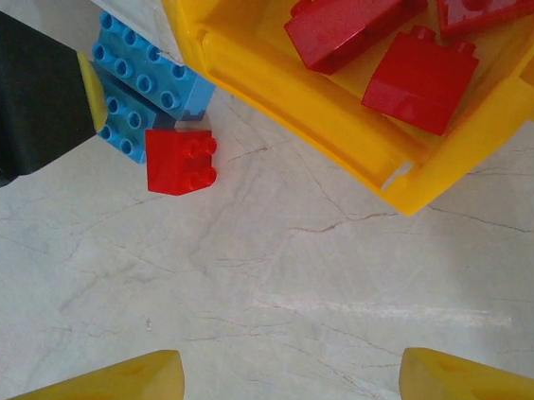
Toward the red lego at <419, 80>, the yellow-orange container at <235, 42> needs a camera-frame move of 0.067 m right, 0.019 m down and 0.011 m back.
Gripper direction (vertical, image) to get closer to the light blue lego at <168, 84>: up.
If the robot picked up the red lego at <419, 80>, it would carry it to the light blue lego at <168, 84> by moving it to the left in the frame.
